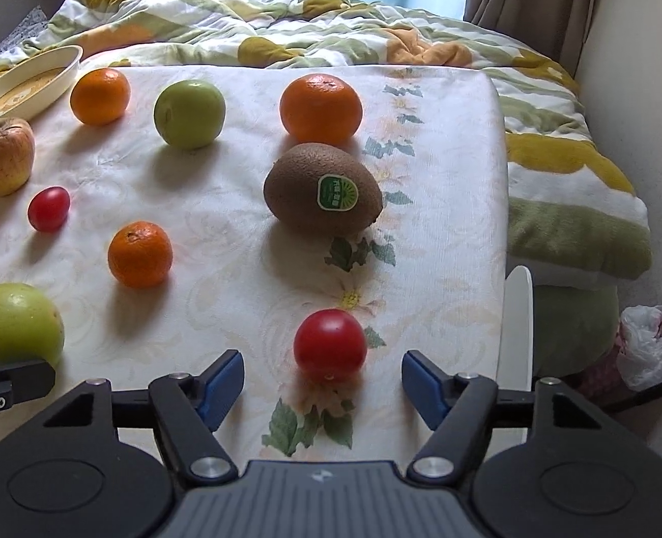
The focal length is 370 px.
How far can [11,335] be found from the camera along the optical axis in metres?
0.121

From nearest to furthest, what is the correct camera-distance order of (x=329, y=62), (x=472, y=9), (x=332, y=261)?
(x=332, y=261) < (x=329, y=62) < (x=472, y=9)

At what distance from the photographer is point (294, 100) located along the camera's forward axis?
0.769ft

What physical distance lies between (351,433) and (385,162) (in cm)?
17.5

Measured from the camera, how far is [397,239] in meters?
0.207

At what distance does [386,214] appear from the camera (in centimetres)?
21.9

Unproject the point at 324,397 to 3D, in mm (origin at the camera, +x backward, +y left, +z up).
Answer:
(-155, 2, -54)

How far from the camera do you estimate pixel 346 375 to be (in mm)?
148

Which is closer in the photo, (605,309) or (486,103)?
(486,103)

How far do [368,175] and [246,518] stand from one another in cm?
17.3

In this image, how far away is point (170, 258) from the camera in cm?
18.1

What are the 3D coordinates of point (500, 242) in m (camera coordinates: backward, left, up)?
(-0.193, -0.093, 0.014)

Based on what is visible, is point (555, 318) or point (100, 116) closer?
point (100, 116)

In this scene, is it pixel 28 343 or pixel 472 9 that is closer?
pixel 28 343

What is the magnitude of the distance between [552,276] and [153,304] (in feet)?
1.409

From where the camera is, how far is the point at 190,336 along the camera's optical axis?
6.71 inches

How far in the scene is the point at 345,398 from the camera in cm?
15.4

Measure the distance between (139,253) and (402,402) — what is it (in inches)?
5.51

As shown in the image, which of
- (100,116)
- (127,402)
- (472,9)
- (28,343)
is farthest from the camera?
(472,9)

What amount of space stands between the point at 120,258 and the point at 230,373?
9.7 centimetres

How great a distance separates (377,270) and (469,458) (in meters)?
0.139

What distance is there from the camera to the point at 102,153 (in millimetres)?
251

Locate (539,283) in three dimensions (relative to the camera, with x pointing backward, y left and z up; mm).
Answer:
(-421, -259, -18)
